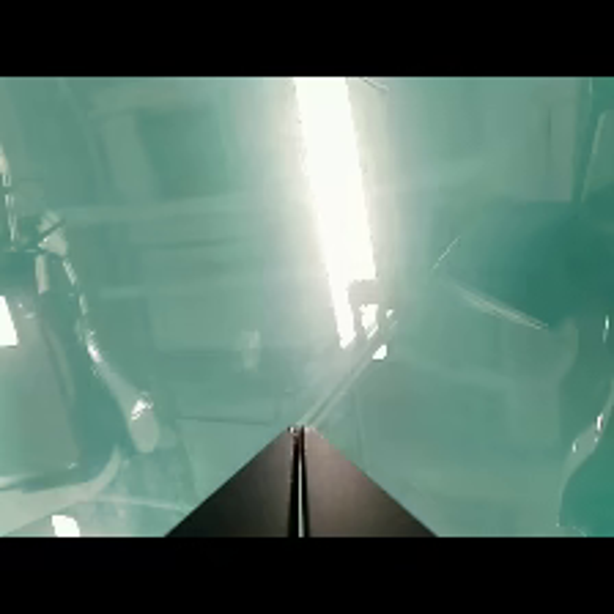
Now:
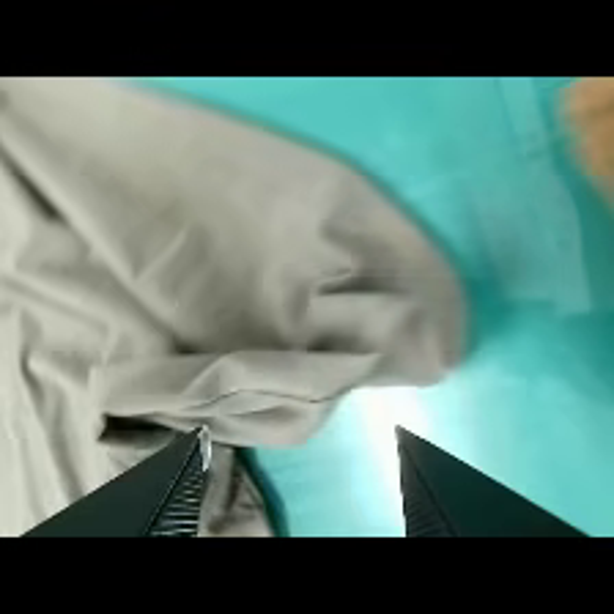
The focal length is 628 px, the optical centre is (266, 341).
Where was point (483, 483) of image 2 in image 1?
on the gripper
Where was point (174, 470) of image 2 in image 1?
on the gripper
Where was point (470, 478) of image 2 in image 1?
on the gripper
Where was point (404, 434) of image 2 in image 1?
on the gripper
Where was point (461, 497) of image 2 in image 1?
on the gripper
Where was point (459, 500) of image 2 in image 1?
on the gripper
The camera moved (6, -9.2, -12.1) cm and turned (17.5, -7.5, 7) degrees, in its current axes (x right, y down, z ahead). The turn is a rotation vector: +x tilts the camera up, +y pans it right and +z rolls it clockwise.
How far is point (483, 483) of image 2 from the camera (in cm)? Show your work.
Match in image 1: it moves with the camera, so can't triangulate
Depth by eye ≈ 15.0 cm
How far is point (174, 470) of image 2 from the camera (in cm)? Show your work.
Match in image 1: it moves with the camera, so can't triangulate
Depth by eye ≈ 16.4 cm
